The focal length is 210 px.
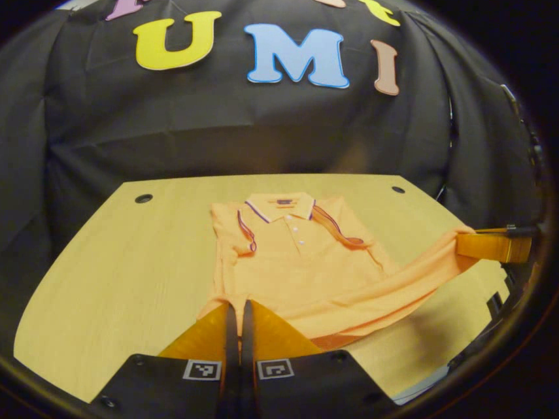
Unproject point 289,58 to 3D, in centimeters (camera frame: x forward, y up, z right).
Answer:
(55.1, 59.4, 7.3)

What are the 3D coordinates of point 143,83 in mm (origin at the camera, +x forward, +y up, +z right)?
(492, 521, -449)

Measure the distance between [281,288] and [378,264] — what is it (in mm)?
197

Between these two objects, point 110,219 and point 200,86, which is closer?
point 110,219

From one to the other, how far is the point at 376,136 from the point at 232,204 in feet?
2.197

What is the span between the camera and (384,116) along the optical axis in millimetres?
716

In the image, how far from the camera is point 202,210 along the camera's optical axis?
1.698 ft

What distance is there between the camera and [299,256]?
0.384 m

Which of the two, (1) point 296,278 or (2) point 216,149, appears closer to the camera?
(1) point 296,278

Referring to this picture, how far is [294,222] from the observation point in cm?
48.1

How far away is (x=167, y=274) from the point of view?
30.9 cm

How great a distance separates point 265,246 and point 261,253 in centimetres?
2.2

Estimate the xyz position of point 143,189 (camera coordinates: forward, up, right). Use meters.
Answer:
(0.610, 0.083, -0.466)

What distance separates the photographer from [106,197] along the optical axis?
26.48 inches

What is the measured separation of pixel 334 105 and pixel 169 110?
59.0cm

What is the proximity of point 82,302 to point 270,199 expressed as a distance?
1.690 feet

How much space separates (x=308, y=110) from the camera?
0.668 metres

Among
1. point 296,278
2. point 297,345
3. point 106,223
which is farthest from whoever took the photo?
point 106,223

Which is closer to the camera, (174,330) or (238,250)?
(174,330)

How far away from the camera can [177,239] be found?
40.1 centimetres

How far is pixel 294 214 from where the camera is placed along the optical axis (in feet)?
1.645

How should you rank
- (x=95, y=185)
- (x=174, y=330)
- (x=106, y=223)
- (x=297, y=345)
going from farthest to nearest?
(x=95, y=185) > (x=106, y=223) > (x=174, y=330) > (x=297, y=345)

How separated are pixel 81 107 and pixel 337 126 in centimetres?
102.9
